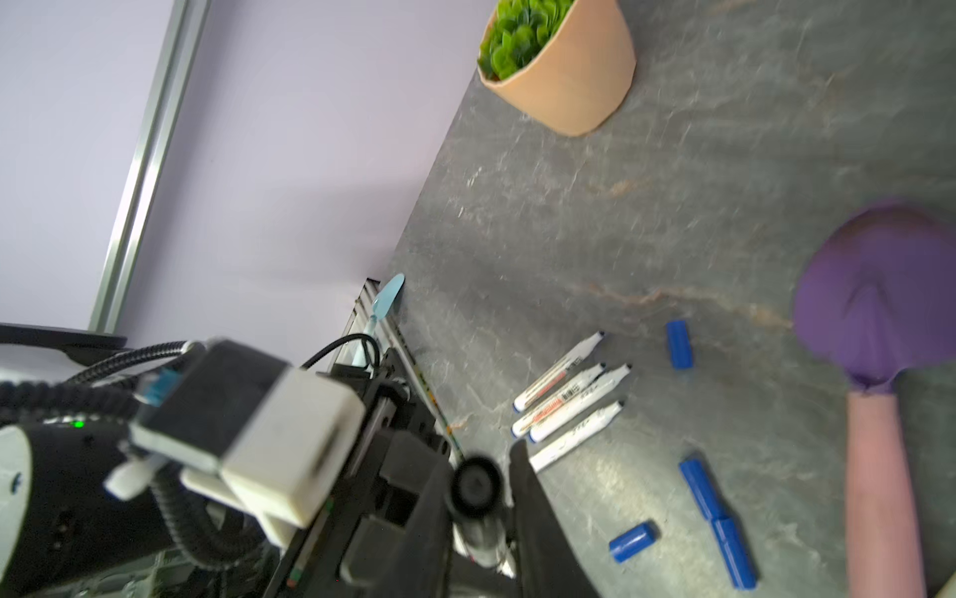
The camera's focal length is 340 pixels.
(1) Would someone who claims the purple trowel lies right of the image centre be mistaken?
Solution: no
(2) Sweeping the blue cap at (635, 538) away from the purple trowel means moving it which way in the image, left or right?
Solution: left
